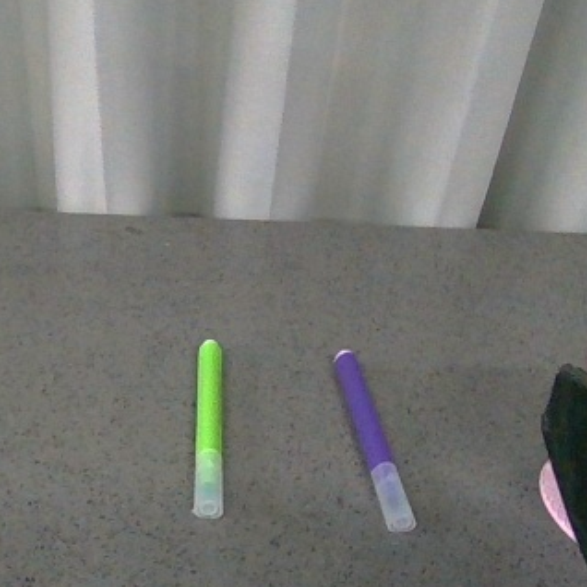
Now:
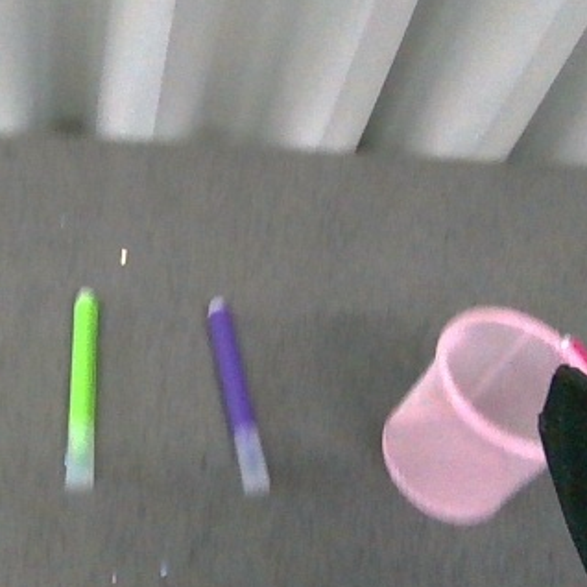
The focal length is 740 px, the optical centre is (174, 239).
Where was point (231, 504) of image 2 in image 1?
[374, 540]
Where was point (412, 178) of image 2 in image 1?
[539, 248]
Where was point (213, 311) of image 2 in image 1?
[340, 361]
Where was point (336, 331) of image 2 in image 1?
[474, 382]
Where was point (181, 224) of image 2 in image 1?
[302, 287]
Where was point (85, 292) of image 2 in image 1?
[209, 343]
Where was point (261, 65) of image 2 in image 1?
[372, 146]
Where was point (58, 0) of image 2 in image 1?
[179, 89]
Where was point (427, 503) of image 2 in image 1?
out of view
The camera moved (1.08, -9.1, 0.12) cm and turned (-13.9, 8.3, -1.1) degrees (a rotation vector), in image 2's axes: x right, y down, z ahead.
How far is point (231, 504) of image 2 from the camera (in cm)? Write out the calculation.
Same point in image 1: (374, 540)
Lens distortion: small
Without the rotation = (374, 540) rotated by (13.9, -8.3, 1.1) degrees = (250, 343)
Shift in y = 343 - 504 = -161 px
Pixels from centre = 343 - 239 = 104 px
Depth = (focal length × move down - pixels from centre × move ahead) / shift = (740 × (-9.1) - 104 × 0.12) / (-161) = (-6734 - 12.48) / (-161) = -6746.48 / (-161) = 41.9 cm
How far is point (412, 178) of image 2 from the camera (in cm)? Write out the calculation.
Same point in image 1: (539, 248)
Lens distortion: small
Without the rotation = (539, 248) rotated by (13.9, -8.3, 1.1) degrees = (422, 76)
Shift in y = 76 - 178 = -102 px
Pixels from centre = 76 - 239 = -163 px
Depth = (focal length × move down - pixels from centre × move ahead) / shift = (740 × (-9.1) - (-163) × 0.12) / (-102) = (-6734 - (-19.56)) / (-102) = -6714.44 / (-102) = 65.8 cm
